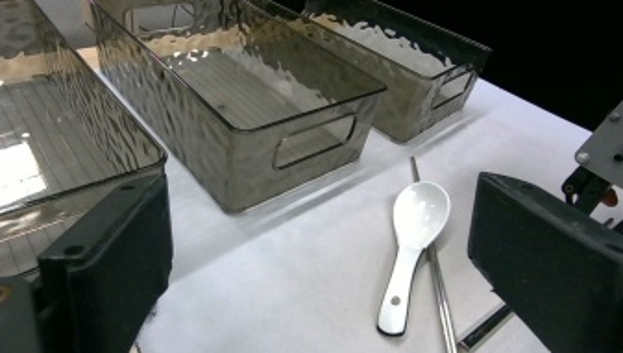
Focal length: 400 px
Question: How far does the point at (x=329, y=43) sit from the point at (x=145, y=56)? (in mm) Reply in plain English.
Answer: Straight-line distance, the point at (x=145, y=56) to the point at (x=329, y=43): 193 millimetres.

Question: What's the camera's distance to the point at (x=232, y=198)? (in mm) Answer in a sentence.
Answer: The point at (x=232, y=198) is at a depth of 284 millimetres.

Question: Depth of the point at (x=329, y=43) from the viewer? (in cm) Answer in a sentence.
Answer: In camera coordinates, the point at (x=329, y=43) has a depth of 42.1 centimetres.

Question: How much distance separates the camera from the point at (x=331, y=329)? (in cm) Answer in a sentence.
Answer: The depth of the point at (x=331, y=329) is 24.2 centimetres.

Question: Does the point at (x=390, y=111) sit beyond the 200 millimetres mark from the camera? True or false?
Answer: True

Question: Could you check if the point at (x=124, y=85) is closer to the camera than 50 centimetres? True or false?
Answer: True

